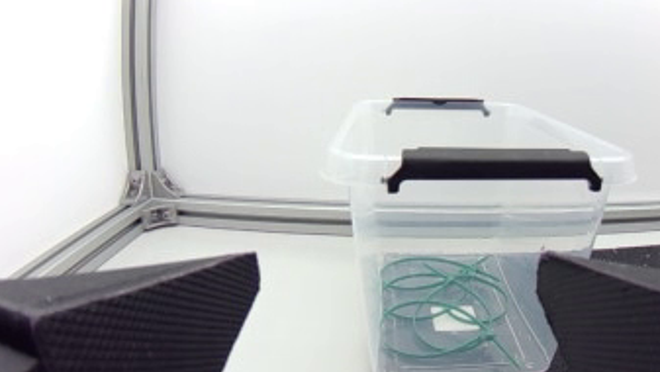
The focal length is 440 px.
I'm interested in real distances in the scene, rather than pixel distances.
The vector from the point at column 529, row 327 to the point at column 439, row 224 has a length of 10.8 centimetres.
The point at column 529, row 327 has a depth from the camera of 27.2 centimetres.
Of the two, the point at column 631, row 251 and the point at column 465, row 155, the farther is the point at column 631, row 251.
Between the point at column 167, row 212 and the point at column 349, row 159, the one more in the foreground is the point at column 349, row 159.
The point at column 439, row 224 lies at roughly 24.8 centimetres from the camera.
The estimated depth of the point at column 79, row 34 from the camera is 48.6 centimetres.
